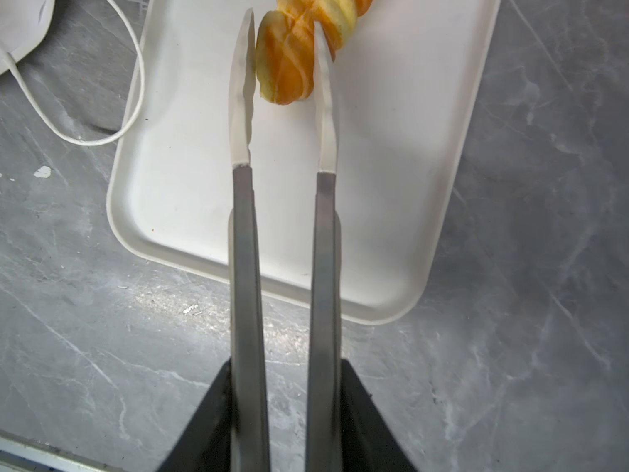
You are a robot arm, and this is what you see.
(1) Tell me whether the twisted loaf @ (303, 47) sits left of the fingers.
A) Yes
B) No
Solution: B) No
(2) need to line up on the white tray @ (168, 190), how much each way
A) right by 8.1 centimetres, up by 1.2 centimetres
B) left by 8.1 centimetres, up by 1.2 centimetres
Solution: B) left by 8.1 centimetres, up by 1.2 centimetres
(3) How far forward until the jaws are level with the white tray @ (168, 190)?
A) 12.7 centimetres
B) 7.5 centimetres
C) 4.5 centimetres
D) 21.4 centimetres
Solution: A) 12.7 centimetres
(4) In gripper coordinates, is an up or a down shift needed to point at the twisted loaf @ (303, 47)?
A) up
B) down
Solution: A) up
